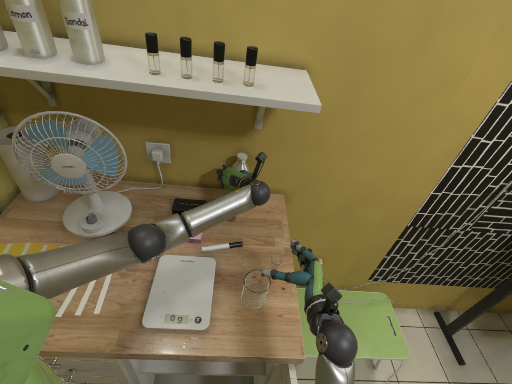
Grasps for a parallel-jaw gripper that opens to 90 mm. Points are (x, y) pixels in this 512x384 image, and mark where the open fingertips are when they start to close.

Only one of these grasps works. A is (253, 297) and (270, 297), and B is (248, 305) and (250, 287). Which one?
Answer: B

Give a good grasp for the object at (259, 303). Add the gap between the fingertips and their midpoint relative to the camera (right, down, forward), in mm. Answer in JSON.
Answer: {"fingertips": [[238, 291], [269, 300]], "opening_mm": 87, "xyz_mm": [-5, 278, 757]}

